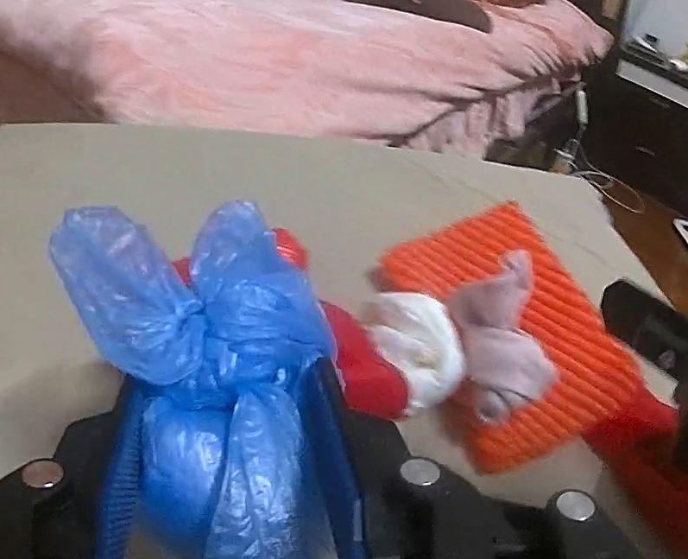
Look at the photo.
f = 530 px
What's the as-the-crow-flies distance from the translucent blue plastic bag @ x=230, y=366 to the spot at pixel x=109, y=280, in metres?
0.03
What distance is the spot at pixel x=371, y=196 from the camera at, in metres?
0.40
What distance separates the translucent blue plastic bag @ x=230, y=366 from the camera, in metres?
0.11
Camera-to-spot at pixel x=521, y=486 range, in metres?
0.22
